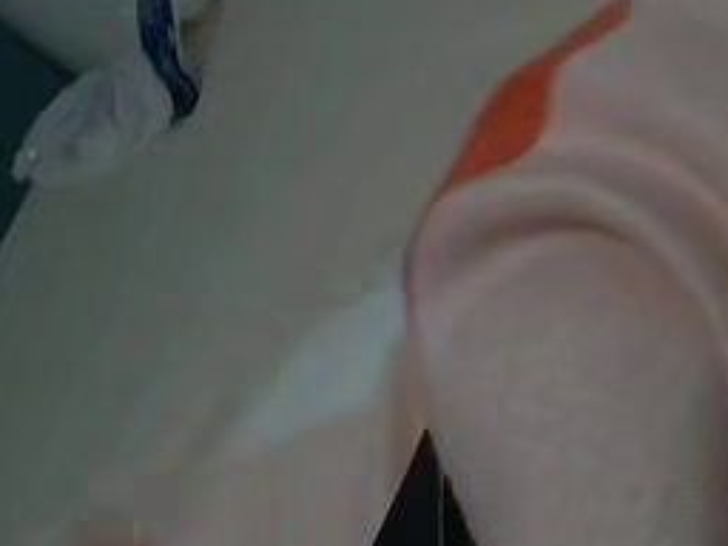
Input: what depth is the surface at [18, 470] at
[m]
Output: ~0.919m
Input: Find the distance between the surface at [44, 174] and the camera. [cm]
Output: ~122.6cm
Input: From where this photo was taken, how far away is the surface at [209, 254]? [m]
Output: ~0.882m
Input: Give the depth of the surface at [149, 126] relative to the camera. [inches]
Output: ~43.5in
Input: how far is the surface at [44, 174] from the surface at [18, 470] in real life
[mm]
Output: ~403mm
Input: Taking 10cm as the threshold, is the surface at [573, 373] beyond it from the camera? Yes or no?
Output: no
